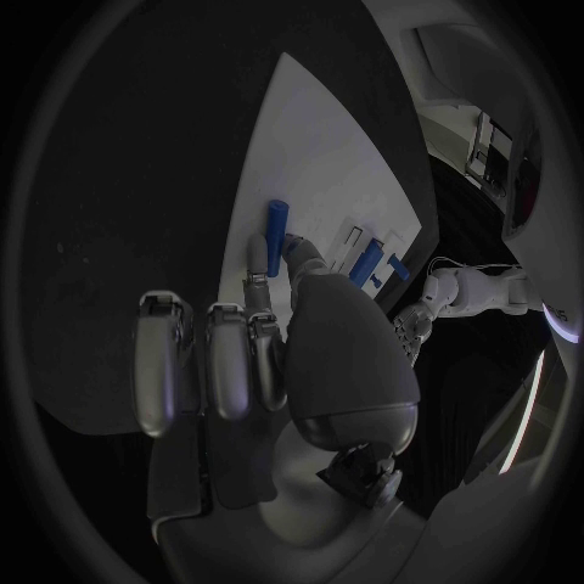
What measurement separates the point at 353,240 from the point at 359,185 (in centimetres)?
4.9

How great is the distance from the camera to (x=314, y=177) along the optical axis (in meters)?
0.117

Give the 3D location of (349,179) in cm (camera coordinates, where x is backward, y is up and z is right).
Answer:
(-13.3, 8.4, 5.8)

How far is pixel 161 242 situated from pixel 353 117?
165 millimetres

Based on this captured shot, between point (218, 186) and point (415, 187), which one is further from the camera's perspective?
point (415, 187)

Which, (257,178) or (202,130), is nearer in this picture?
(202,130)

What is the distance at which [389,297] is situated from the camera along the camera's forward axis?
48.4 centimetres

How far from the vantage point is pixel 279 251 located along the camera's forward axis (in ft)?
0.426

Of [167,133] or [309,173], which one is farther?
[309,173]

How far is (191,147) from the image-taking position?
0.068 metres

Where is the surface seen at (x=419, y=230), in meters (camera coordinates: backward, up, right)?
(-0.302, 0.115, 0.308)

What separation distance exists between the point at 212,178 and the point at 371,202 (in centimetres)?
16.8

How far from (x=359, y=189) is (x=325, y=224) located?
49 millimetres

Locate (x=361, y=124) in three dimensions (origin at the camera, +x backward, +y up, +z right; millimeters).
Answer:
(-105, 116, 64)

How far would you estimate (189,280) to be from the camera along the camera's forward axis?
0.117 m

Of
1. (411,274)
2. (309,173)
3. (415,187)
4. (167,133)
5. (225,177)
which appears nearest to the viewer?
(167,133)

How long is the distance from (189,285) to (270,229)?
75mm

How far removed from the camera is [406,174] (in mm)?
170

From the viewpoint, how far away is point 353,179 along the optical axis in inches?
5.33

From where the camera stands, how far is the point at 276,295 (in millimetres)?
181

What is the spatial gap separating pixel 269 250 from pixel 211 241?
0.045 metres

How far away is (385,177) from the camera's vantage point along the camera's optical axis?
15.3 centimetres

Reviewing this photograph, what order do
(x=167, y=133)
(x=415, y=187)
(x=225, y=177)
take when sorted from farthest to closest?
(x=415, y=187) → (x=225, y=177) → (x=167, y=133)
